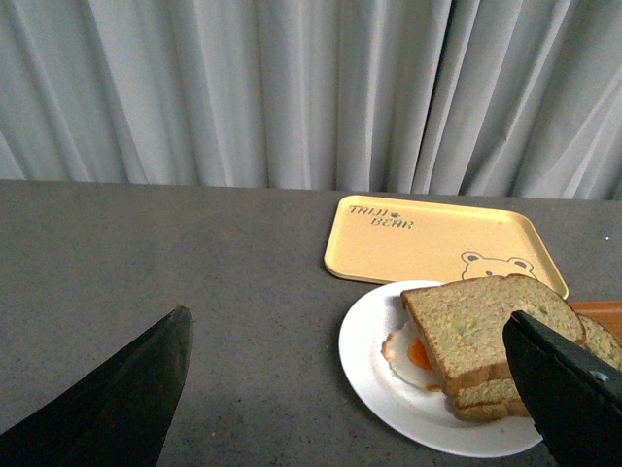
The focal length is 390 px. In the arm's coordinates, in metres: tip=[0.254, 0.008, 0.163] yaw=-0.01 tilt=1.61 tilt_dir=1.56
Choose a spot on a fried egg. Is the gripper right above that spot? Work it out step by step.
Fried egg: pixel (408, 355)
Where the gripper would land: below the picture
Error right in the picture ≈ 0.096 m
Error up in the picture ≈ 0.209 m
Picture right, in the arm's axes = (cos(yaw), sin(yaw)) = (cos(-0.01), sin(-0.01)) = (1.000, -0.010)
Picture up, in the arm's axes = (-sin(yaw), cos(yaw)) = (0.010, 1.000)
Move = error right * picture right + error up * picture up = 0.096 * (1.000, -0.010) + 0.209 * (0.010, 1.000) = (0.098, 0.208) m
Goal = tip + move = (0.254, 0.008) + (0.098, 0.208) = (0.352, 0.216) m
Distance to move = sqrt(0.098^2 + 0.208^2) = 0.230 m
Lined up (within 0.02 m)? 0.230 >= 0.02, so no
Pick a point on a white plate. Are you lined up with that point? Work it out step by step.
White plate: pixel (374, 374)
Where the gripper would land: below the picture
Error right in the picture ≈ 0.059 m
Error up in the picture ≈ 0.188 m
Picture right, in the arm's axes = (cos(yaw), sin(yaw)) = (cos(-0.01), sin(-0.01)) = (1.000, -0.010)
Picture up, in the arm's axes = (-sin(yaw), cos(yaw)) = (0.010, 1.000)
Move = error right * picture right + error up * picture up = 0.059 * (1.000, -0.010) + 0.188 * (0.010, 1.000) = (0.061, 0.187) m
Goal = tip + move = (0.254, 0.008) + (0.061, 0.187) = (0.315, 0.195) m
Distance to move = sqrt(0.061^2 + 0.187^2) = 0.197 m
Lined up (within 0.02 m)? 0.197 >= 0.02, so no
